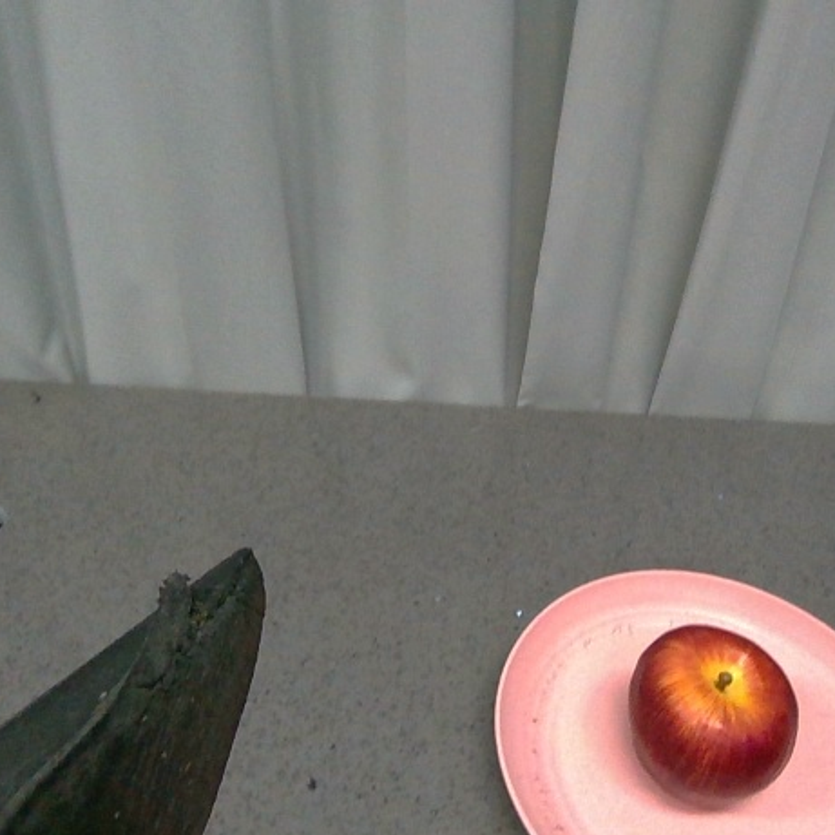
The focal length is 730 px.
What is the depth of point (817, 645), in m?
0.439
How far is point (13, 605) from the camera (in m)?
0.460
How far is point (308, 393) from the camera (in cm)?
70.6
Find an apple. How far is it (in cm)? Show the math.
Position in the image: (712, 698)
Opposite edges: (713, 627), (713, 805)
Size in pixels = 805 - 627 = 178 px
Physical size ≈ 8.2 cm
Depth = focal length · physical size / size in pixels = 730 · 8.2 / 178 = 33.6 cm
